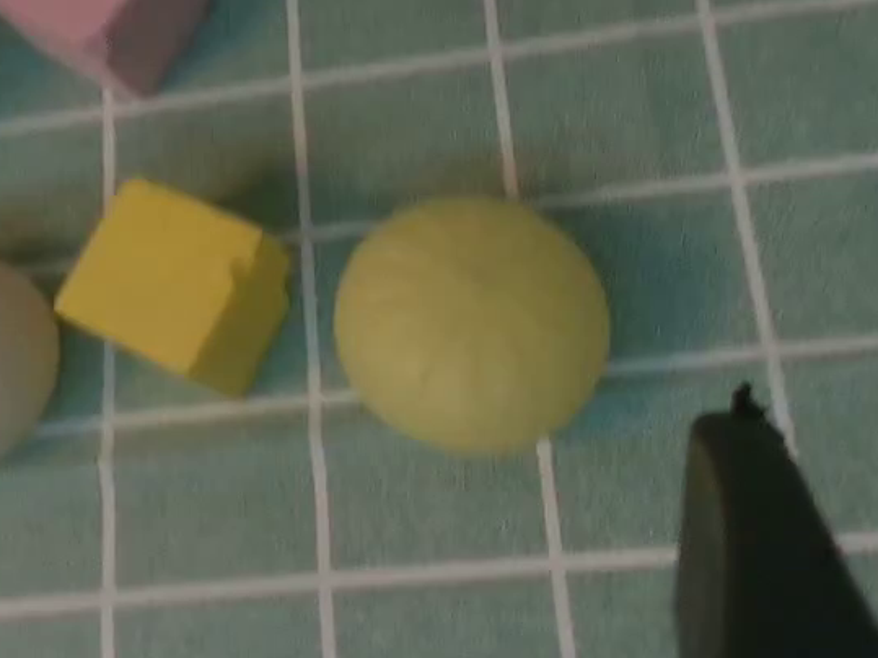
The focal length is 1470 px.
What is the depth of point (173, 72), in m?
0.360
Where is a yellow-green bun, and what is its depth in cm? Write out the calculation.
Location: (473, 297)
Edges: (334, 326), (608, 326)
Size in pixels = 608 - 334 = 274 px
Actual size ≈ 5.4 cm
Depth = focal length · actual size / size in pixels = 1470 · 5.4 / 274 = 29.0 cm
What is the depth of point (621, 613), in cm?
28.8
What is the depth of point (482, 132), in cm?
33.4
